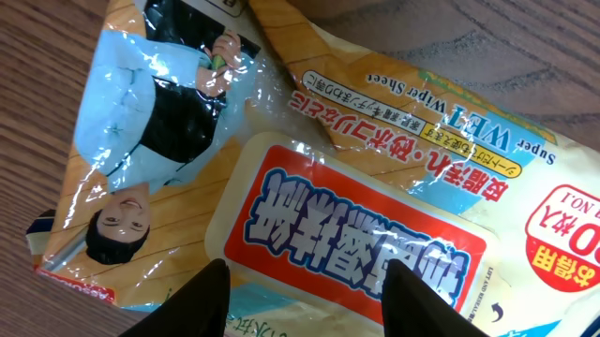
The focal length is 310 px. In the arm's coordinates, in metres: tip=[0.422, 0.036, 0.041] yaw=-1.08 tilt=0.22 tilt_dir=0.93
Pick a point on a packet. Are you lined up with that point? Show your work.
Packet: at (311, 182)
Going straight down, the gripper lands at: (300, 263)
Offset right in the image ≈ 0.002 m
Offset up in the image ≈ 0.027 m
Image right, in the arm's axes = (cos(yaw), sin(yaw)) = (cos(-1.08), sin(-1.08)) = (0.471, -0.882)
Image up, in the arm's axes = (-sin(yaw), cos(yaw)) = (0.882, 0.471)
Move = offset right × image right + offset up × image up = 0.002 × (0.471, -0.882) + 0.027 × (0.882, 0.471) = (0.025, 0.011) m
Target = tip + move = (0.422, 0.036) + (0.025, 0.011) = (0.447, 0.047) m
Distance to move = √(0.025² + 0.011²) = 0.027 m
Lined up (within 0.02 m)? 0.027 ≥ 0.02, so no
